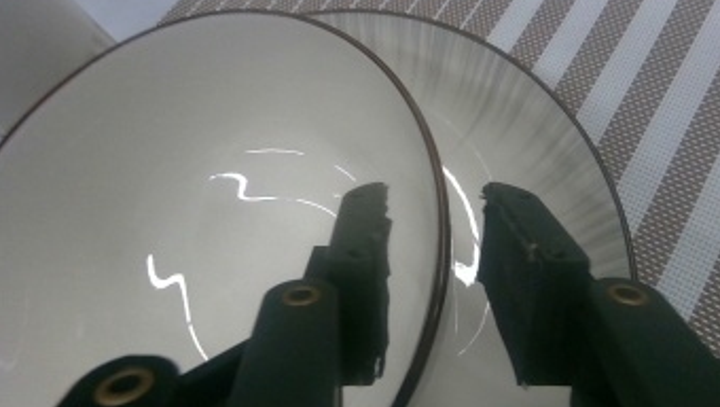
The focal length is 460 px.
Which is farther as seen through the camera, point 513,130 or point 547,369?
point 513,130

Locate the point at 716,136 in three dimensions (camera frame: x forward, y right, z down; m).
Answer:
(0.142, 0.118, -0.022)

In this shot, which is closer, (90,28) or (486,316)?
(486,316)

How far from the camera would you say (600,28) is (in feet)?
0.550

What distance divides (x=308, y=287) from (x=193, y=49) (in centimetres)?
7.8

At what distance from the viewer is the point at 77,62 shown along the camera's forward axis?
0.604ft

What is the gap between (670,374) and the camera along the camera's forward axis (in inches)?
2.01

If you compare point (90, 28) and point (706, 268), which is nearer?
point (706, 268)

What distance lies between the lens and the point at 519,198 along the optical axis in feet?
0.294

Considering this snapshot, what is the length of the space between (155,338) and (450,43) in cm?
12.9

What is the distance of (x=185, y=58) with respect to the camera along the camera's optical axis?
0.120 meters

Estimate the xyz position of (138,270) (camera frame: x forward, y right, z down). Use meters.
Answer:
(0.149, -0.068, 0.021)

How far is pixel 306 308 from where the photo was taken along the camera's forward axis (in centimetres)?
6.7

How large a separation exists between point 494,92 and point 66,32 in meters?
0.160

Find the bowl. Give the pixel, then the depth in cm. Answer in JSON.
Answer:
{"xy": [189, 210], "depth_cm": 15.5}

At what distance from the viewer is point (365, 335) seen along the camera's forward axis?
7.6cm

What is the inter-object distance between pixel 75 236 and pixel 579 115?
16.2 cm

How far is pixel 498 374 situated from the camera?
0.127m
